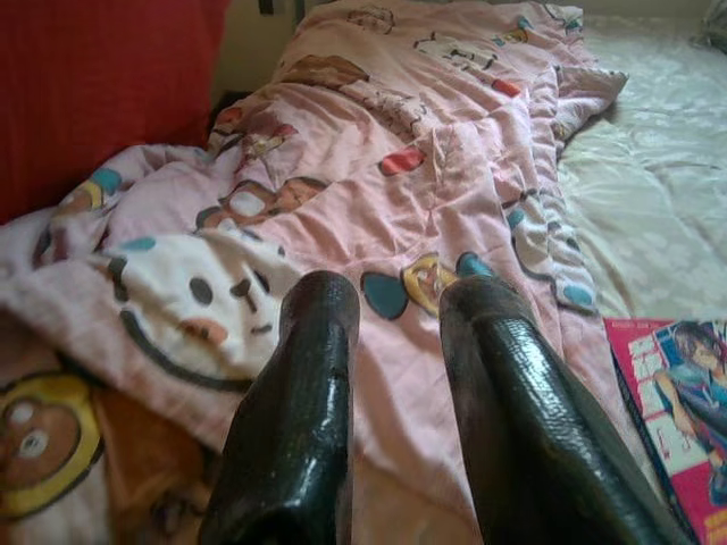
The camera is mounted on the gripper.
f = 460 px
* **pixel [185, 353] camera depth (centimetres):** 30.4
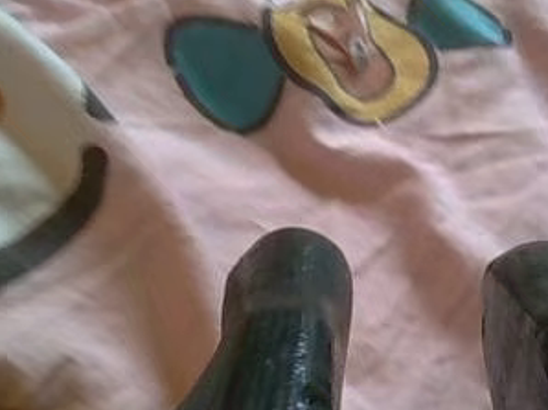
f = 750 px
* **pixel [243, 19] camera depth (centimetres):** 29.2
